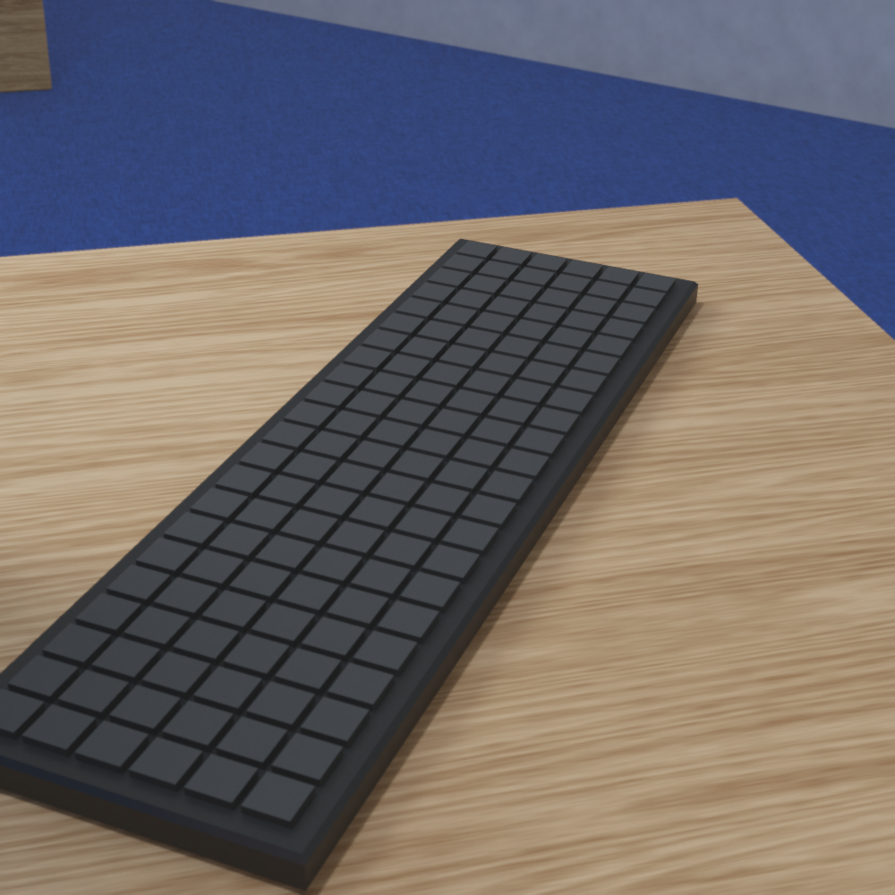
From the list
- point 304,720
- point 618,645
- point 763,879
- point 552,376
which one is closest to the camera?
point 763,879

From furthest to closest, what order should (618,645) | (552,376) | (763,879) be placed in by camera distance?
(552,376) > (618,645) > (763,879)

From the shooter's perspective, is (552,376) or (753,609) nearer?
(753,609)

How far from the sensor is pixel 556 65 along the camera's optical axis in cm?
355.5

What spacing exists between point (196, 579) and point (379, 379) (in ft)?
0.528

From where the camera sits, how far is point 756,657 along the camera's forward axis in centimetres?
55.6

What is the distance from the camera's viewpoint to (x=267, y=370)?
2.405 ft

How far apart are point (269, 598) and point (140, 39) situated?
10.894ft

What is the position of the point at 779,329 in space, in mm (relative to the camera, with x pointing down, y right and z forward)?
(-58, 163, 782)

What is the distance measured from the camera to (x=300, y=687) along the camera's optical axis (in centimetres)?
51.3

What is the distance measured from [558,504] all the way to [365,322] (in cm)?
19.0

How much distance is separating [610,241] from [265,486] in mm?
326

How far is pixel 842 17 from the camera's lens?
319.4 cm

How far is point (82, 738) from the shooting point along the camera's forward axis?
490mm

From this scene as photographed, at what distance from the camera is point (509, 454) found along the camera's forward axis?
0.639 meters

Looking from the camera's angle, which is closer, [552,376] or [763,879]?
[763,879]

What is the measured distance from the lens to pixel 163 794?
47.0 centimetres

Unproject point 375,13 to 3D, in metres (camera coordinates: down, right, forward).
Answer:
(-1.019, -0.169, 3.739)

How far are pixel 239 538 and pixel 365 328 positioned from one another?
0.185m

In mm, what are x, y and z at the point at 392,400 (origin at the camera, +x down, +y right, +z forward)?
(-20, -23, 675)

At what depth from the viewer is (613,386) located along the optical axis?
0.697m

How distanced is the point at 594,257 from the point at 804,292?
4.41 inches

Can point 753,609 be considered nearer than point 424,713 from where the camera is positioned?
No
